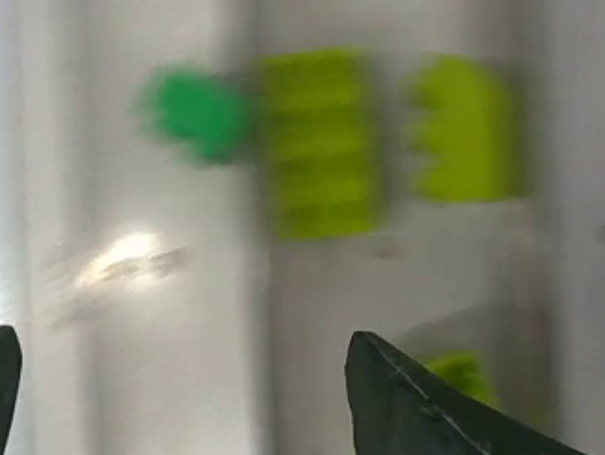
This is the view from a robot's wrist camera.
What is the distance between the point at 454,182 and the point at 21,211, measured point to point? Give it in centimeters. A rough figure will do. 16 cm
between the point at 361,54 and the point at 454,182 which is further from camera the point at 361,54
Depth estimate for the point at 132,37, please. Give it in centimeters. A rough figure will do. 27 cm
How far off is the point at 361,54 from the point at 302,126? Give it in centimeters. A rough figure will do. 4 cm
